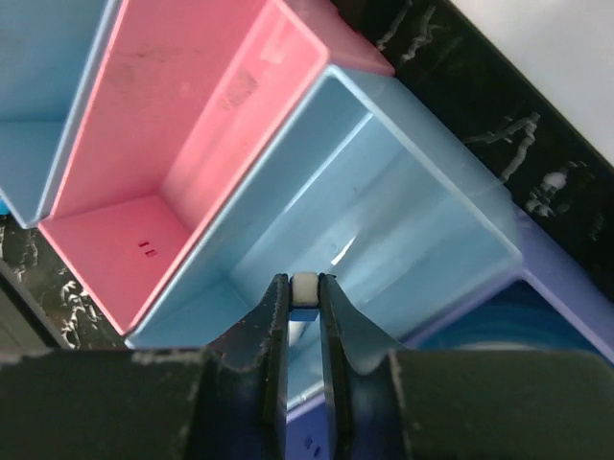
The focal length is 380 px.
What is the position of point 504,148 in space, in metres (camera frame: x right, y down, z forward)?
(0.080, -0.036, 0.155)

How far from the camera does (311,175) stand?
190 mm

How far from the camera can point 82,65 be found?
0.22 metres

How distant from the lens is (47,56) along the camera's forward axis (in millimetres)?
202

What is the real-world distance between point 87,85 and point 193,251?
78 mm

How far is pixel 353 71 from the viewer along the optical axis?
0.11 meters

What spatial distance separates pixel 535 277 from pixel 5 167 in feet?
0.82

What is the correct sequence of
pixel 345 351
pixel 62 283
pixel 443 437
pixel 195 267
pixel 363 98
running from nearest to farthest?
pixel 443 437, pixel 345 351, pixel 363 98, pixel 195 267, pixel 62 283

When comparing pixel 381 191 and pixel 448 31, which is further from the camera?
pixel 381 191

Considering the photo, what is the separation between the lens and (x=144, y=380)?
0.116ft

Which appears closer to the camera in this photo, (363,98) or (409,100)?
(363,98)

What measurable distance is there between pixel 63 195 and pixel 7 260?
0.29m

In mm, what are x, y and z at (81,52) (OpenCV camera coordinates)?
(-132, -104, 213)

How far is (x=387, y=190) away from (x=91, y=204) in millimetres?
161

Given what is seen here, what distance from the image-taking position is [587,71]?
10.6 centimetres

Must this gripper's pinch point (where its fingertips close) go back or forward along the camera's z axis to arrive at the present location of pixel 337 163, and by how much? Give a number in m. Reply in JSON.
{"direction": "forward", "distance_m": 0.035}

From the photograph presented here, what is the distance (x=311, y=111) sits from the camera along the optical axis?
11.6 cm

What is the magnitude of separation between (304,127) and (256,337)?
7.1 centimetres

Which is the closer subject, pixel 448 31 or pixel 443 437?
pixel 443 437

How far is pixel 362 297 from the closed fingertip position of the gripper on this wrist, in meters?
0.06

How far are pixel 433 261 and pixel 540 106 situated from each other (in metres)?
0.07

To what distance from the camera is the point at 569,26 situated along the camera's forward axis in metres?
0.10

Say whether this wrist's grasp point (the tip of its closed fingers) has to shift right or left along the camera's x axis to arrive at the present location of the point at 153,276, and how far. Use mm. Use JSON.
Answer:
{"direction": "left", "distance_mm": 88}

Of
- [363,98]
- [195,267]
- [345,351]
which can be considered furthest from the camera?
[195,267]

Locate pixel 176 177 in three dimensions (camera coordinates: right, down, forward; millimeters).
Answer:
(-85, -36, 237)

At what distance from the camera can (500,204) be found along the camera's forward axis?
4.86 inches

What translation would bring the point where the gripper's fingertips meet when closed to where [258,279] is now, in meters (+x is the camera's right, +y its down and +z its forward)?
(-0.030, 0.009, 0.082)
